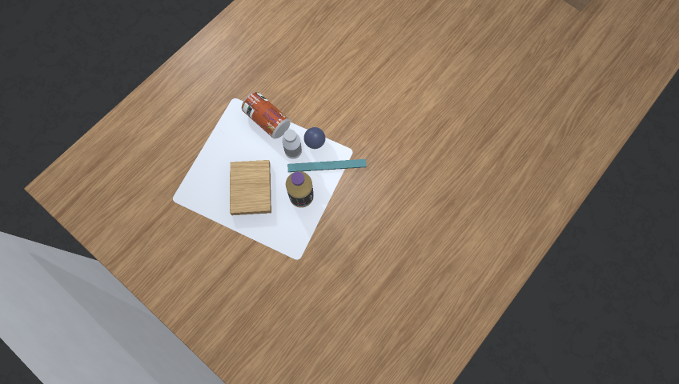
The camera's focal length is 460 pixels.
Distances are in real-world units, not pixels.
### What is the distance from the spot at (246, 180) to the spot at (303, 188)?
7 inches

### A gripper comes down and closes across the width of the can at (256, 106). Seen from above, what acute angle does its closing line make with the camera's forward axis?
43°

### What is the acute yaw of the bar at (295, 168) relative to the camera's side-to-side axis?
4°

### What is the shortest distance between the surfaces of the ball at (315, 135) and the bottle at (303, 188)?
4 inches

